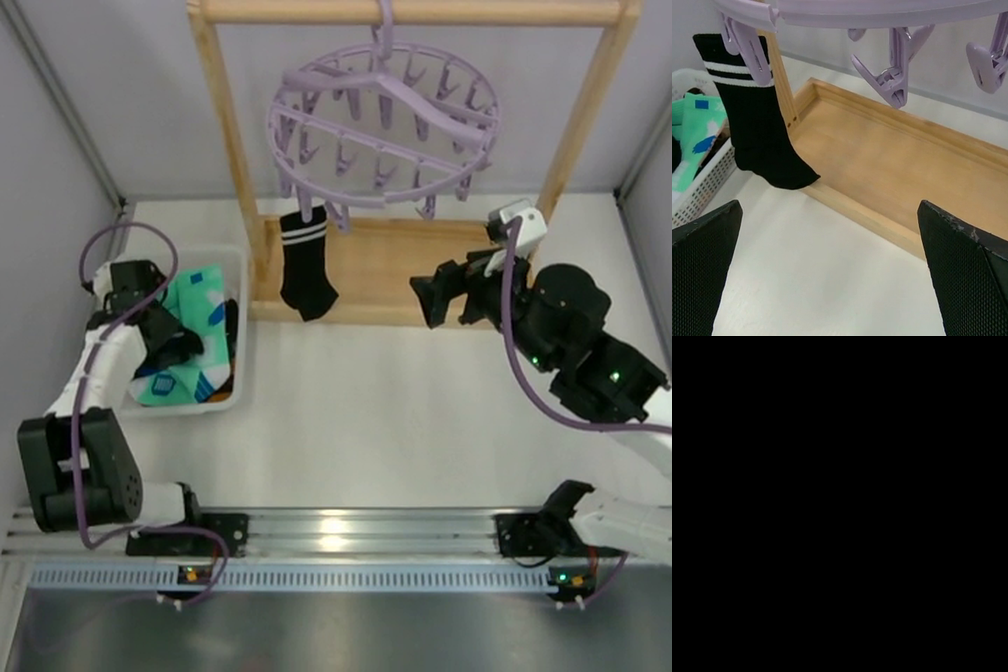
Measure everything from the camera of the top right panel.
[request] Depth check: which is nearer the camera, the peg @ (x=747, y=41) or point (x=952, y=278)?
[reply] It's point (x=952, y=278).
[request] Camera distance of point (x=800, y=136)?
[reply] About 64.3 cm.
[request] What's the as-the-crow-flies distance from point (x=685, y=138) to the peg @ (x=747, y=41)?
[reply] About 39.6 cm.
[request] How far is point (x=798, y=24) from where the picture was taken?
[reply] Around 15.4 cm.
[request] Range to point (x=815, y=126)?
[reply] 65.5 cm, roughly.
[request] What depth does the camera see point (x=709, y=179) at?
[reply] I'd say 53.0 cm.
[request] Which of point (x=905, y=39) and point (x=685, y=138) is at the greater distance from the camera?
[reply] Point (x=685, y=138), I'd say.
